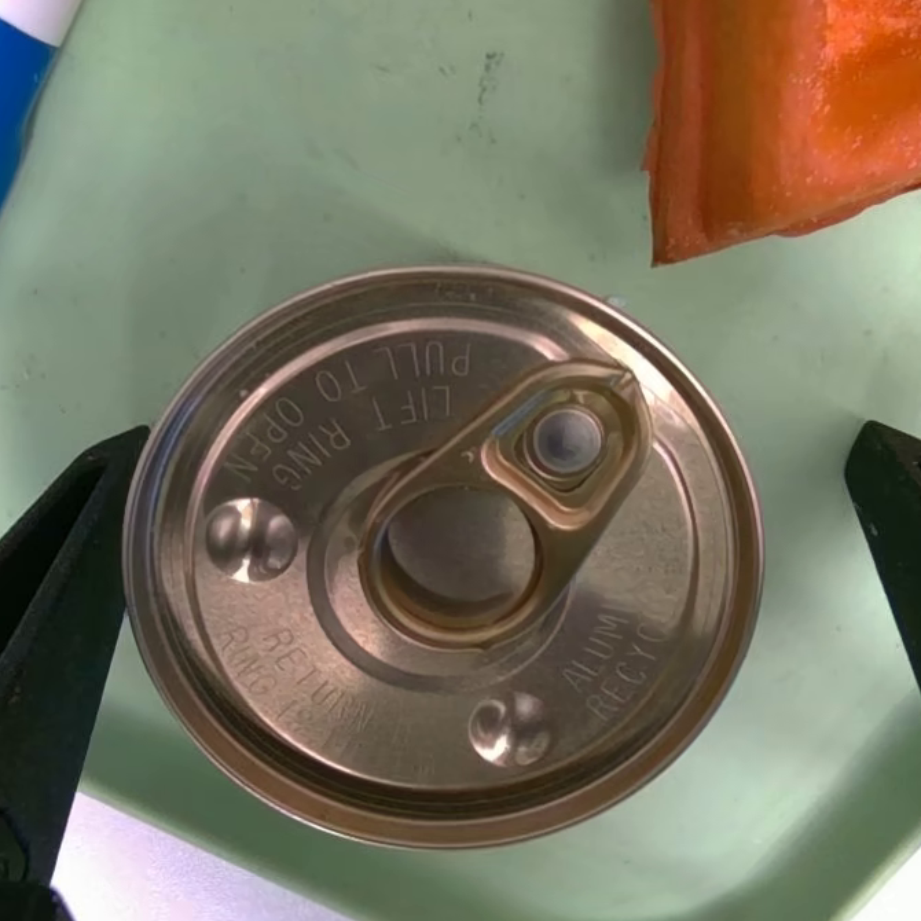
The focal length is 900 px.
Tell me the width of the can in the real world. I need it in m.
0.07 m
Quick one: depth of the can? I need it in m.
0.09 m
